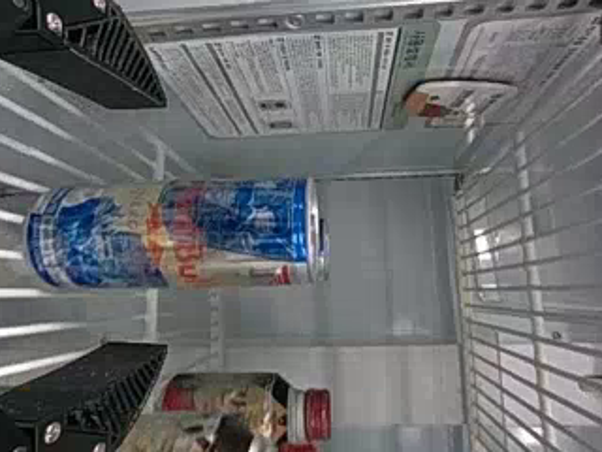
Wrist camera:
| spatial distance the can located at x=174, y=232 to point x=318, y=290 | 0.319 m |
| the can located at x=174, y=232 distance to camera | 0.183 m |
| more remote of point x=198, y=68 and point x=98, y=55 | Point x=198, y=68 |
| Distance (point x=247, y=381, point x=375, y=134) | 0.226 m |
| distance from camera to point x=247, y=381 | 0.317 m |
